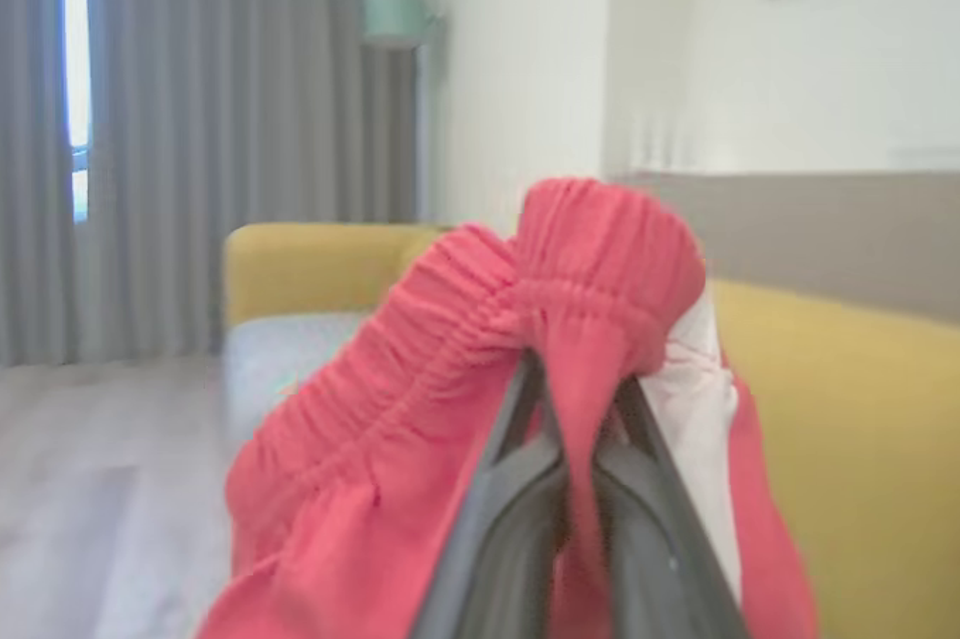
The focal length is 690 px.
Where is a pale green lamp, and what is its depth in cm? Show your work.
Location: (396, 17)
Endpoints: (362, 18), (434, 18)
Size in pixels = 434 - 362 = 72 px
True size ~ 30.4 cm
Distance = focal length * true size / size in pixels = 690 * 30.4 / 72 = 291.3 cm
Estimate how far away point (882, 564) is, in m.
0.754
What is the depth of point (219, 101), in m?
3.149
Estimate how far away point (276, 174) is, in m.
3.303
